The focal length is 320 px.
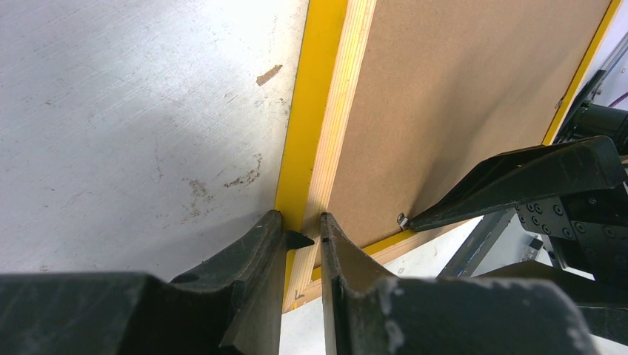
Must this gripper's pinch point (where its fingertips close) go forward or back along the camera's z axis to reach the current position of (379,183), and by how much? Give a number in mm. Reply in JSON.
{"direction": "forward", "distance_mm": 38}

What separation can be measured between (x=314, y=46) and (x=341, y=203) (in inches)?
3.19

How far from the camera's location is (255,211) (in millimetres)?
145

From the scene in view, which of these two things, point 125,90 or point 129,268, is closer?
point 125,90

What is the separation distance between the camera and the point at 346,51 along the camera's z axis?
0.387 feet

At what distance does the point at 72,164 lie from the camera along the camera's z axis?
0.09 meters

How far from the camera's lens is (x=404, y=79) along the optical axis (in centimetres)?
16.4

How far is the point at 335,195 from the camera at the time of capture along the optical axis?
16.3 cm

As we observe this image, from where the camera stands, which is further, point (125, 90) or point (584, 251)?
point (584, 251)

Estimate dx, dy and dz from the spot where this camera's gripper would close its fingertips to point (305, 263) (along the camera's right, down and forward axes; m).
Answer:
(0.002, 0.022, 0.004)

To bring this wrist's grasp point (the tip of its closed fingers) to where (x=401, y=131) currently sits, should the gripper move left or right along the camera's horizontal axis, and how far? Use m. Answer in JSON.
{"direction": "right", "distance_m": 0.056}

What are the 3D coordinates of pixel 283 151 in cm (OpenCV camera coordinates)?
(-1.3, -1.3, 14.2)

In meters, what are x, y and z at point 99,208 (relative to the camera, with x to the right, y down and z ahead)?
(-0.067, 0.009, 0.100)

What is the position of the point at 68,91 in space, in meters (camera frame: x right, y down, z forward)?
(-0.064, -0.024, 0.083)

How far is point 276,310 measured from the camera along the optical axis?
10.6cm

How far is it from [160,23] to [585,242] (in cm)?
23.7

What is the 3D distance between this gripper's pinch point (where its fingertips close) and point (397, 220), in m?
0.10

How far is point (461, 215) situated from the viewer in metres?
0.21

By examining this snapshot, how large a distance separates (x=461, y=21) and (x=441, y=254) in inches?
10.33

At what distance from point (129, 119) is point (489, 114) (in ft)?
0.87

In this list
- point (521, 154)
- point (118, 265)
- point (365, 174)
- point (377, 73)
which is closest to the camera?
point (118, 265)

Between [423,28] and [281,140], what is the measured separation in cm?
9.2

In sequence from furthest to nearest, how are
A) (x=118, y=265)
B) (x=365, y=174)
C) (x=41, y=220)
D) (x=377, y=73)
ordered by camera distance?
(x=365, y=174), (x=377, y=73), (x=118, y=265), (x=41, y=220)

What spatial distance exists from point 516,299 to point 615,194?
0.666 ft

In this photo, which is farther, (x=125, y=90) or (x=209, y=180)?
(x=209, y=180)

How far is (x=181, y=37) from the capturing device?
9.6 cm

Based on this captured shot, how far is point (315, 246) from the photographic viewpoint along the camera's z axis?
15.6cm
